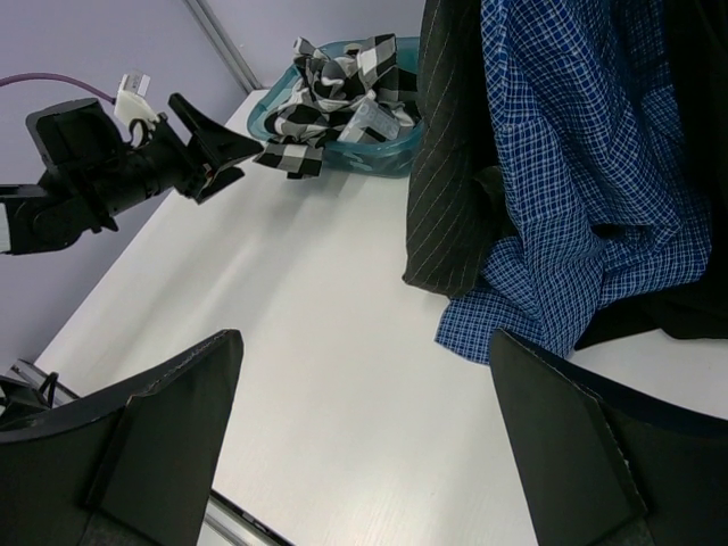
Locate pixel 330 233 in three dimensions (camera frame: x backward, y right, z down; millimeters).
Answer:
(-651, -56, -64)

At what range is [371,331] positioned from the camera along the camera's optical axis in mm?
530

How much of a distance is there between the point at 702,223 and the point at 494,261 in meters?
0.175

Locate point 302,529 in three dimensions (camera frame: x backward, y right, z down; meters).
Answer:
(-0.434, -0.065, 0.247)

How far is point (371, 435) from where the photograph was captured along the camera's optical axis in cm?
46.0

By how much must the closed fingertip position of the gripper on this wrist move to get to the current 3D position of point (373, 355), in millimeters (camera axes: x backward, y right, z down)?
(-362, 8, 69)

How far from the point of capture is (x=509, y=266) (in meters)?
0.421

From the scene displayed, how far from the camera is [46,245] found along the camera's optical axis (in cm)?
45.4

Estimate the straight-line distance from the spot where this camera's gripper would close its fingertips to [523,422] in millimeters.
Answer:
57

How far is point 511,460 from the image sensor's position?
0.399 meters

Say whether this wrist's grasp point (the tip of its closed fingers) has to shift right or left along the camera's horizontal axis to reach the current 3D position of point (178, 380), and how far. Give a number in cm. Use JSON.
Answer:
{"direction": "left", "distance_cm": 4.1}

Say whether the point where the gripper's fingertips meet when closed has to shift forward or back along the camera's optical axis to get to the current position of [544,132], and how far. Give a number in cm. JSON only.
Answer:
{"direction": "forward", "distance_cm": 12.1}

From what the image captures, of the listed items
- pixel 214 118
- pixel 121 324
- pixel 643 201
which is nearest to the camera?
pixel 643 201

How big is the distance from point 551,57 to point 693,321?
274 mm

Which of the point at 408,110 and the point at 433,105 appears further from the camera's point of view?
the point at 408,110

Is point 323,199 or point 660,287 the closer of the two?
point 660,287

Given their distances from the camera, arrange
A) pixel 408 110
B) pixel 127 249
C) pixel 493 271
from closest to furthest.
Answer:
pixel 493 271 < pixel 408 110 < pixel 127 249

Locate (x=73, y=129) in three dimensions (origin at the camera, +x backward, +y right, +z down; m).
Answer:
(-0.428, -0.287, -0.145)

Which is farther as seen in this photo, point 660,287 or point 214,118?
point 214,118

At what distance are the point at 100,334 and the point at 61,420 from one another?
29.96 inches

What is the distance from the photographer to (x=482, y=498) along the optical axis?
39.0 cm

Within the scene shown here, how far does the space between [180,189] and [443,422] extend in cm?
42.0

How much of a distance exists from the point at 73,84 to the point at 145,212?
0.822ft

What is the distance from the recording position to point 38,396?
0.529 meters

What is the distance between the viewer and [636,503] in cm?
6.9

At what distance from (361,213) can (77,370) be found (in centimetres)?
51.1

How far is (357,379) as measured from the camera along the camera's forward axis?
0.502 meters
